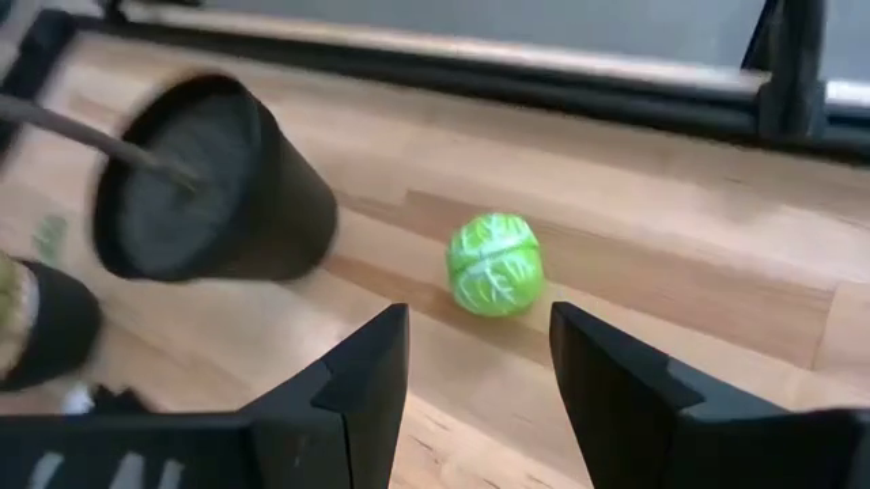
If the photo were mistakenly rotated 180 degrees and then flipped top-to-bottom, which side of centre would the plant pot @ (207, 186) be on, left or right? right
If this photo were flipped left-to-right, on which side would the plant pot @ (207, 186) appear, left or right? right
